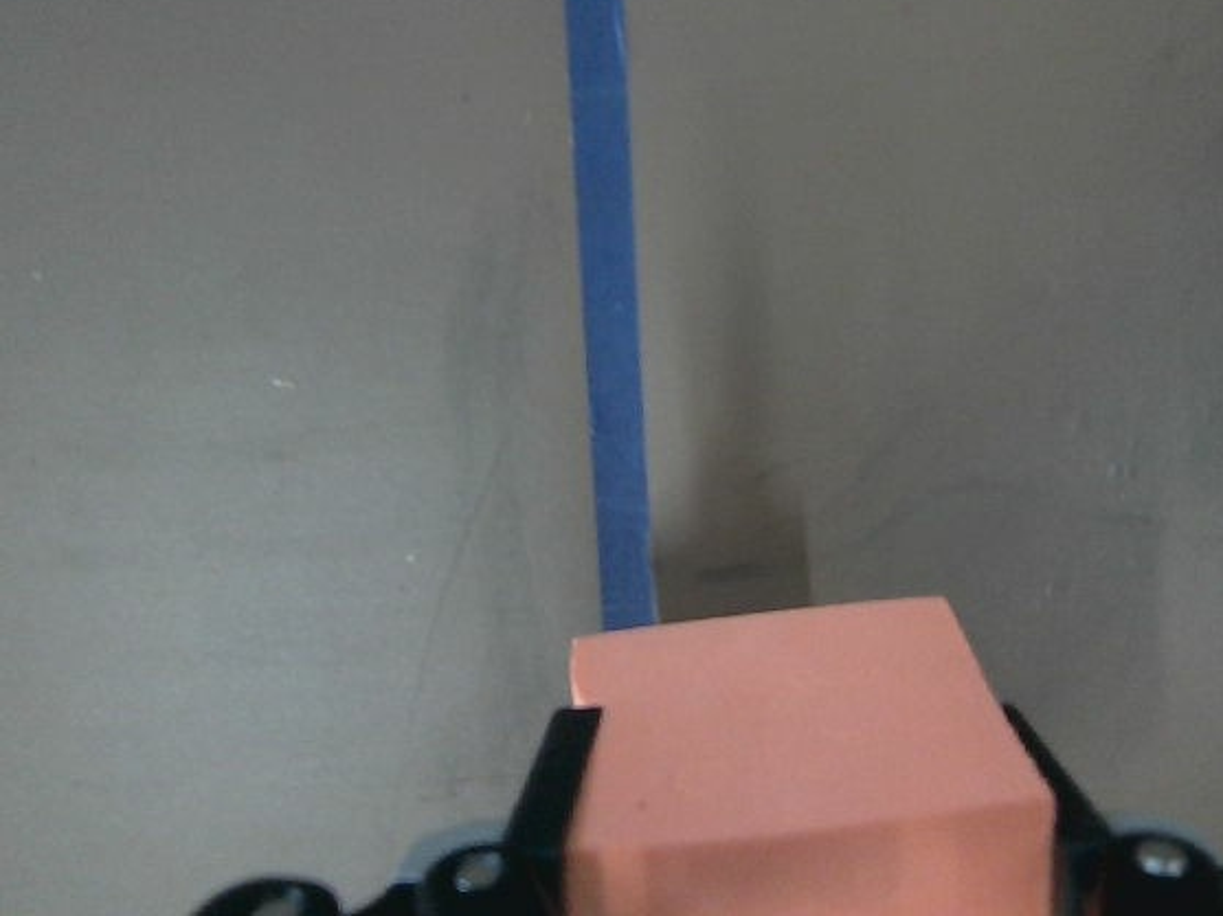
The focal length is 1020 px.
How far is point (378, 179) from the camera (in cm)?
17.9
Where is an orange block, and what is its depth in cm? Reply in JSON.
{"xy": [806, 761], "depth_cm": 13.2}
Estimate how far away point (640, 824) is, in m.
0.123
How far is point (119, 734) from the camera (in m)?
0.198
